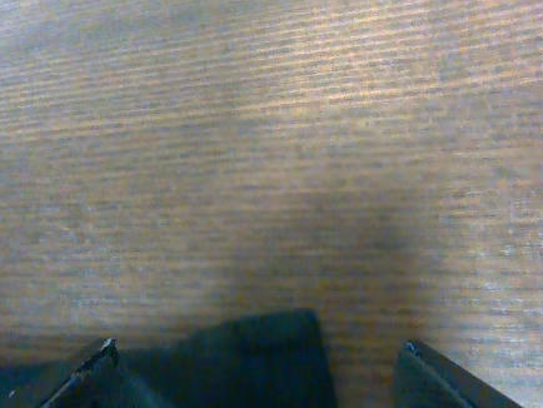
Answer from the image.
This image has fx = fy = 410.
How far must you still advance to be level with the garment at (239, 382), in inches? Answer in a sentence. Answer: The fingertips would draw level with the garment at (239, 382) after a forward move of 0.4 inches.
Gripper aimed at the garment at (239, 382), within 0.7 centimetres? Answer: Nope
